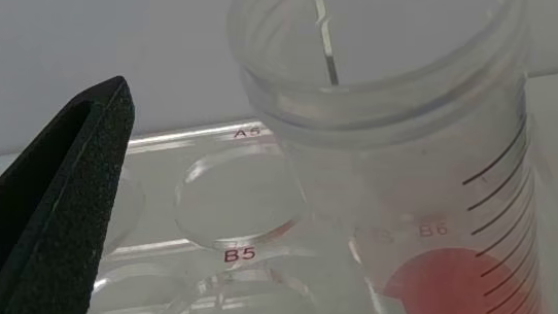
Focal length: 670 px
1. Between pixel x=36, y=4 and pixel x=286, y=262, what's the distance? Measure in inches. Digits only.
5.5
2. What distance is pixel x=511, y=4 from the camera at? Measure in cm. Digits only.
25.8
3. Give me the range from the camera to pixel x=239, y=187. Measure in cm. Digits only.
26.3
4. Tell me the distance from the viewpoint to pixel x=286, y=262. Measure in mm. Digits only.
230
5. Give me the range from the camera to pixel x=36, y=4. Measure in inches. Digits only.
10.3
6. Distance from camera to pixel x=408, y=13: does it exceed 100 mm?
Yes
